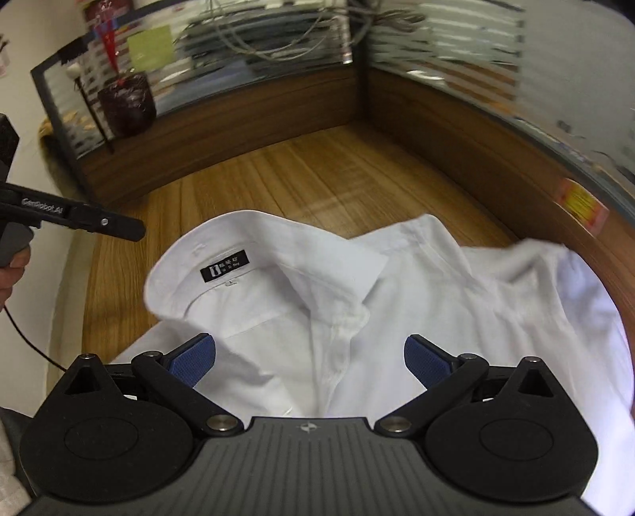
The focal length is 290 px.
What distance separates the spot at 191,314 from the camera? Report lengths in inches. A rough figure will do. 12 in
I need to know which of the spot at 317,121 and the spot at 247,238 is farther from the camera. the spot at 317,121
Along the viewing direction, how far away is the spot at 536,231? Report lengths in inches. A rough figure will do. 11 in
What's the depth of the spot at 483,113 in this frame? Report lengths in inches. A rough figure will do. 12 in
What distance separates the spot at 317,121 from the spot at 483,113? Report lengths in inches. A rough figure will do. 13 in
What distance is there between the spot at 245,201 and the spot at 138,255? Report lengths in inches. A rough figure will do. 8 in
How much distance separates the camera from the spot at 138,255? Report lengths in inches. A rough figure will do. 16 in
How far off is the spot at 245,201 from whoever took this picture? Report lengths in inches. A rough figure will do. 18 in
